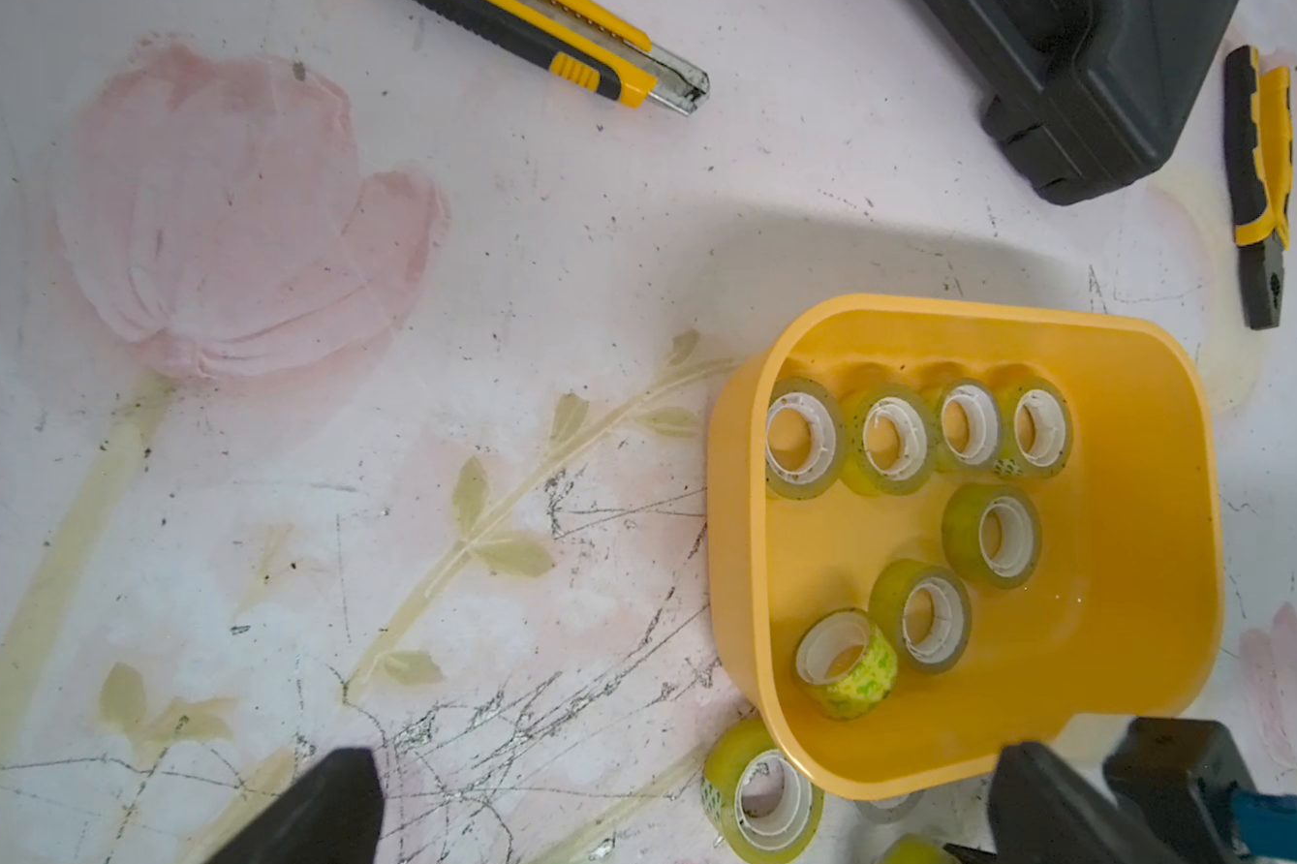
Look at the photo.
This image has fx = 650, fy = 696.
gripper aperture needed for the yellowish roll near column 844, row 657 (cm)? My estimate is 3.9 centimeters.
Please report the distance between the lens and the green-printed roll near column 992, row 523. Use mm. About 322 millimeters.
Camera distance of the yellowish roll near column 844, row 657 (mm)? 278 millimeters from the camera.
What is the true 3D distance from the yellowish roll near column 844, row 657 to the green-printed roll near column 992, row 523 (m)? It comes to 0.106 meters.
